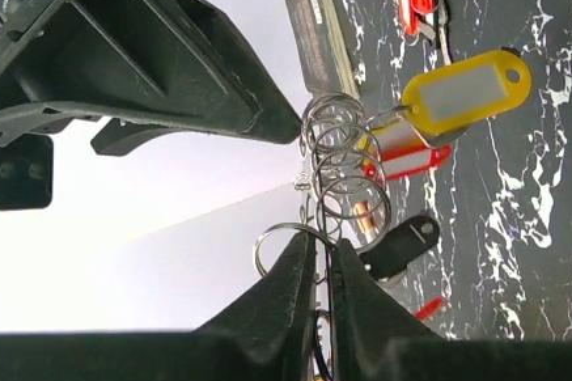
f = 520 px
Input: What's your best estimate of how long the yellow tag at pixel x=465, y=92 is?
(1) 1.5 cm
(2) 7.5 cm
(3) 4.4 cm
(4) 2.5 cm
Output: 3
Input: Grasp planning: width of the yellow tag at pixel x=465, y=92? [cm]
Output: 2.1 cm
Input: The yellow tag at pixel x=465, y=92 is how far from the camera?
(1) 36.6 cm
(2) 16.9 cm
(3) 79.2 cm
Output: 2
